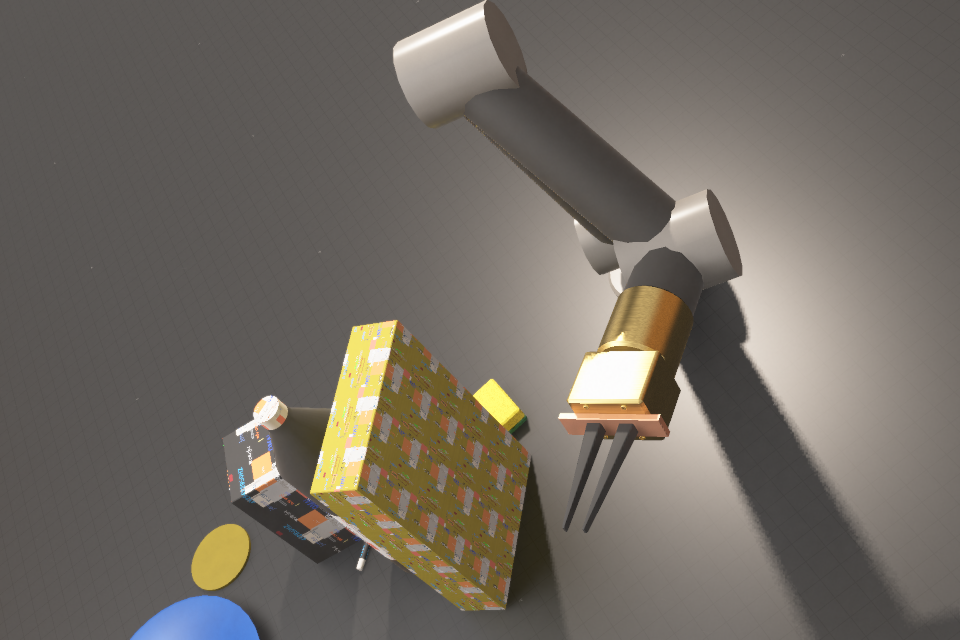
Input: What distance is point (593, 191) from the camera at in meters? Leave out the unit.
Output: 1.15
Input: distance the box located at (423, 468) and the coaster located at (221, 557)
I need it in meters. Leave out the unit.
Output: 0.46
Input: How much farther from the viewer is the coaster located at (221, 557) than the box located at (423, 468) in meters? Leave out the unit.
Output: 0.35
